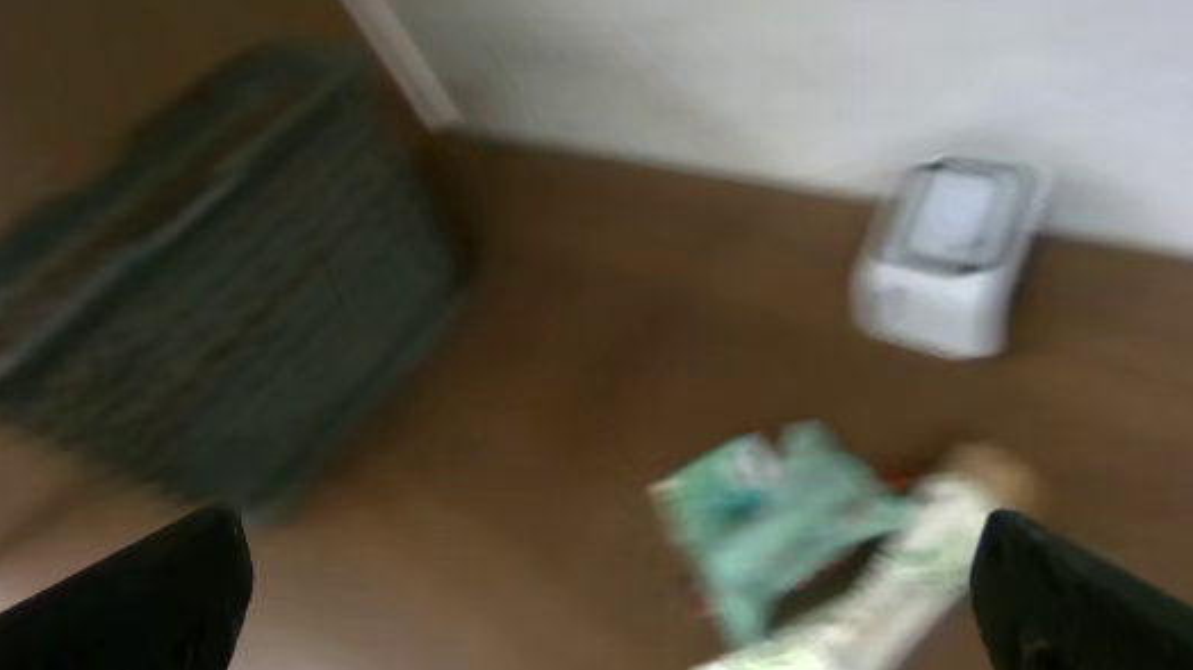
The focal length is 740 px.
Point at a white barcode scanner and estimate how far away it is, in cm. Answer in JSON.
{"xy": [941, 263], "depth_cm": 50.7}
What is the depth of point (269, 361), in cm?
63.2
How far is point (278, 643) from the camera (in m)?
0.590
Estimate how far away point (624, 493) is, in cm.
55.6
